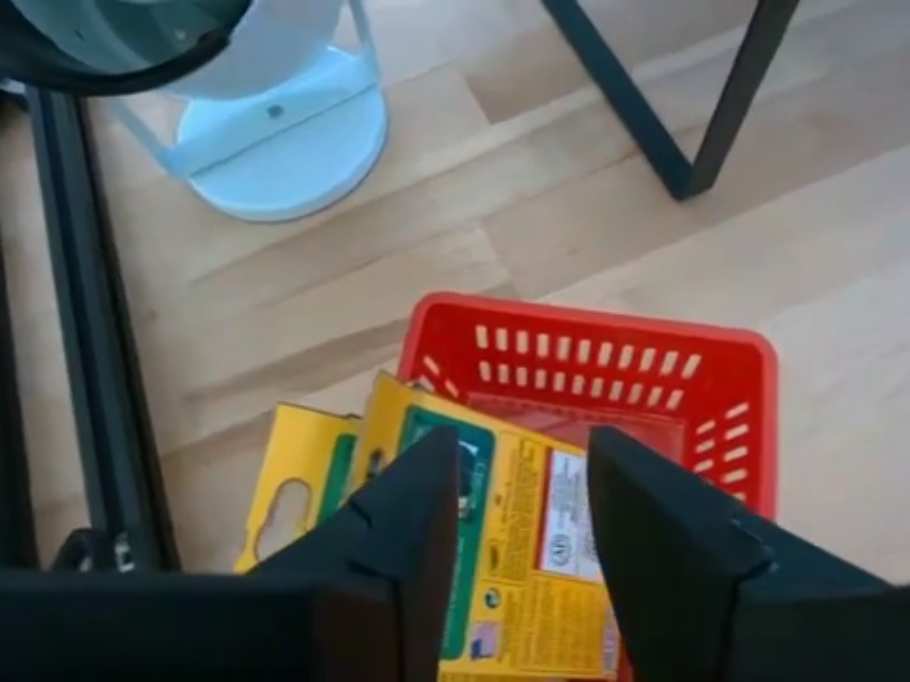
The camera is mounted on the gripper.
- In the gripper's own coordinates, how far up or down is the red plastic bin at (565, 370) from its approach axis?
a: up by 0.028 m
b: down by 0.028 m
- b
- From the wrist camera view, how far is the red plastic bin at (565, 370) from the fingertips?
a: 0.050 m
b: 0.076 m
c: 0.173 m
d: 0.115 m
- d
